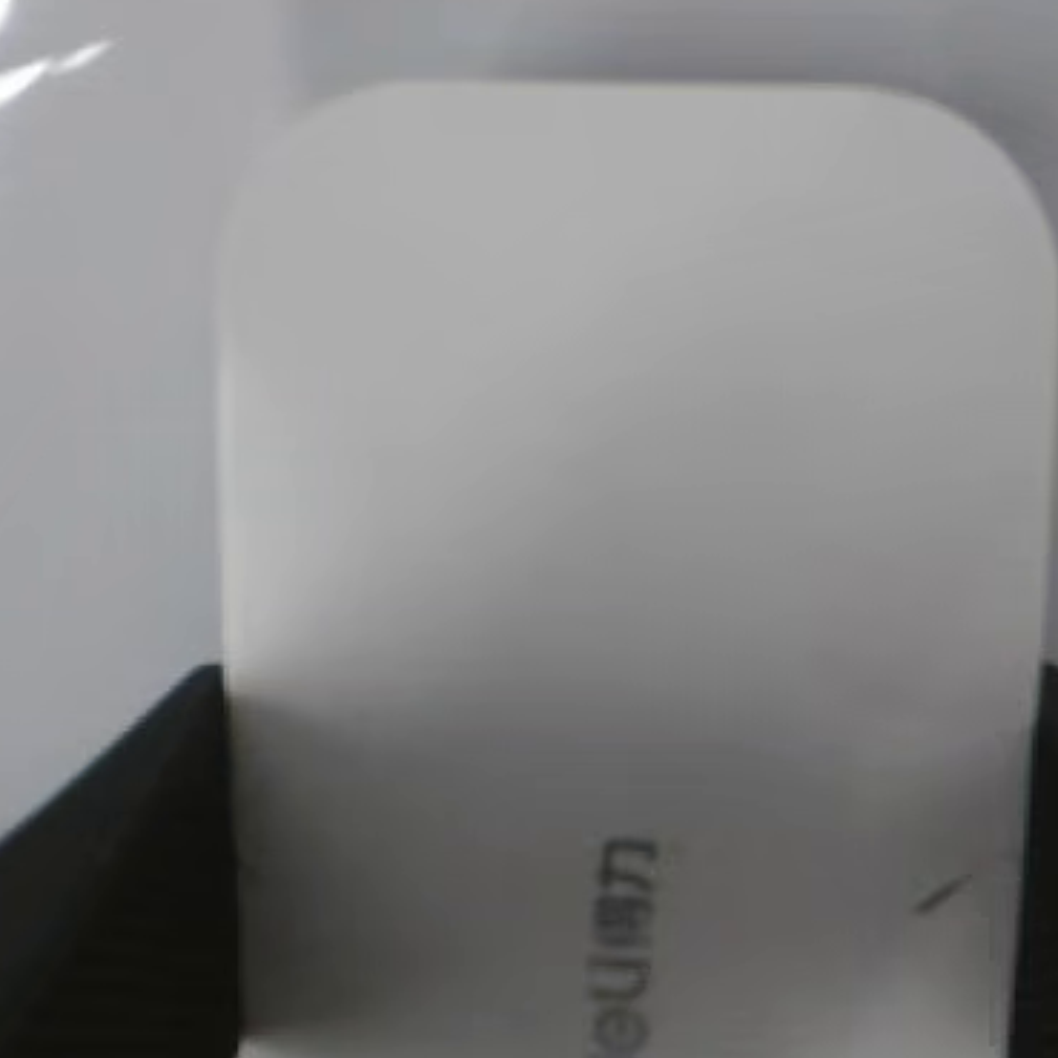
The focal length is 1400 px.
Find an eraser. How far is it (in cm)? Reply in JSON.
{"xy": [629, 594], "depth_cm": 10.2}
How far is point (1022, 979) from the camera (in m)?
0.107
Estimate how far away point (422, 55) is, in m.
0.126
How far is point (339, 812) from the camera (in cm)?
10.5
